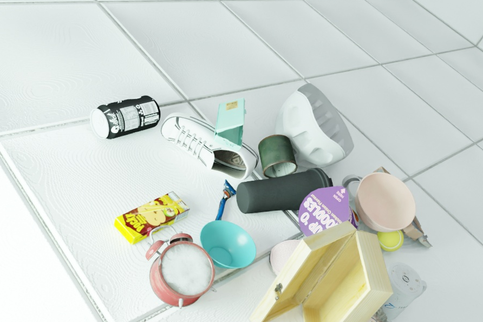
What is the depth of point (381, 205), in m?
1.16
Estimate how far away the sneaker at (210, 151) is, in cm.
117.2
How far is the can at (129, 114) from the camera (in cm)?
115.8
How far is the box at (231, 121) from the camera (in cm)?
117.7
